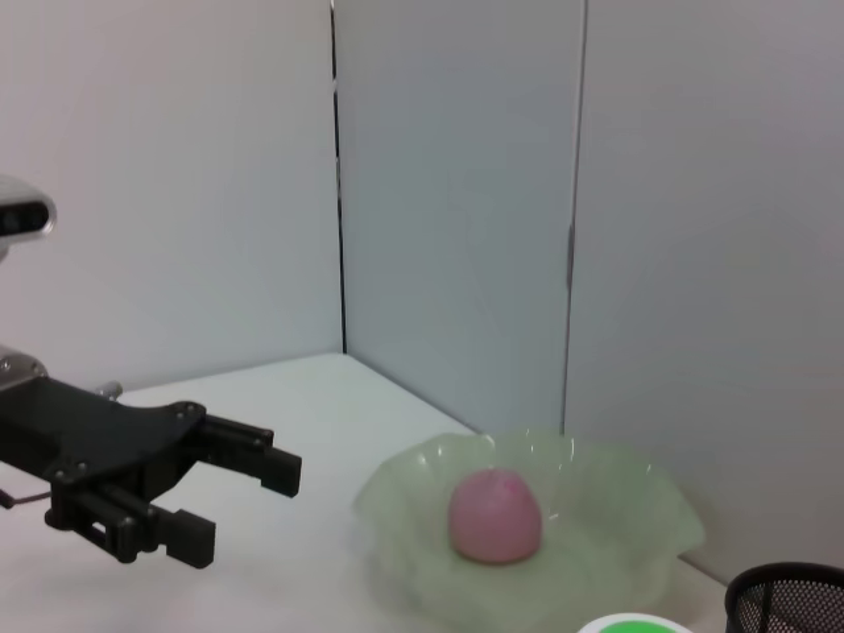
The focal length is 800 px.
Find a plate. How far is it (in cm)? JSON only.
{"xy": [621, 521], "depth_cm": 54.8}
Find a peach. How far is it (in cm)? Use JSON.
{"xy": [495, 516], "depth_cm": 52.9}
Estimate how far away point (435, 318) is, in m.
0.778
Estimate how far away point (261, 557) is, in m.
0.551
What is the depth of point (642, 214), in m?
0.534
